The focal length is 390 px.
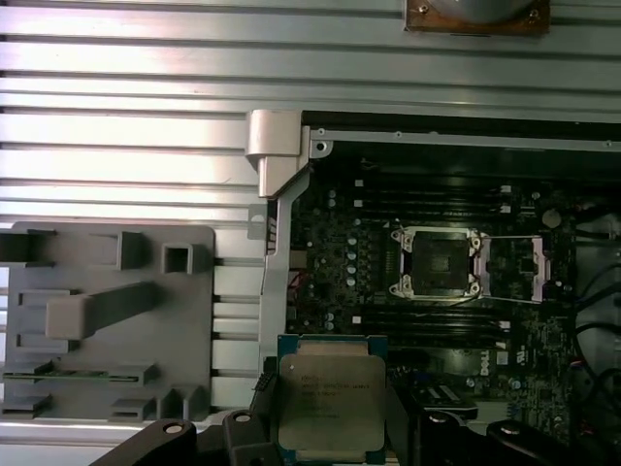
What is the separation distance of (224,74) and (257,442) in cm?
40.6

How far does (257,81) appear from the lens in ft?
1.378

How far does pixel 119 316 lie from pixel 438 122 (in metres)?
0.303

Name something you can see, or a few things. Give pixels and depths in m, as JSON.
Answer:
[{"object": "cpu", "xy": [330, 398], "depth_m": 0.153}, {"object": "black-framed socket", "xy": [436, 263], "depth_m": 0.393}, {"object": "grey fixture block", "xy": [108, 321], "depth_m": 0.315}, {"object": "green memory stick", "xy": [79, 371], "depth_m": 0.400}]

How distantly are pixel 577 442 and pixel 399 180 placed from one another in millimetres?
324

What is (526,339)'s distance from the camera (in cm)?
39.3

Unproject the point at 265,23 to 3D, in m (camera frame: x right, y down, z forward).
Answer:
(-0.048, -0.237, 0.422)

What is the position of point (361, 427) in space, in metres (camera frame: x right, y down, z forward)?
(0.021, 0.075, 0.152)

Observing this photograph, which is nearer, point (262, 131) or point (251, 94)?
point (262, 131)

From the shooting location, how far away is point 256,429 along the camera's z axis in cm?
10.3

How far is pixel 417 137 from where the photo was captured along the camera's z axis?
0.813ft

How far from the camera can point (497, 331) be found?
38.6cm

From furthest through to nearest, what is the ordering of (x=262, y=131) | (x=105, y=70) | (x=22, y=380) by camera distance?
1. (x=105, y=70)
2. (x=22, y=380)
3. (x=262, y=131)

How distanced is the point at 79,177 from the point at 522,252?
1.578 feet

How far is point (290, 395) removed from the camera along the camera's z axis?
0.153 m

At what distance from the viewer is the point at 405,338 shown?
15.41 inches

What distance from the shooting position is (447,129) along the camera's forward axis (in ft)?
0.813

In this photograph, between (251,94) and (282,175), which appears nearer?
(282,175)
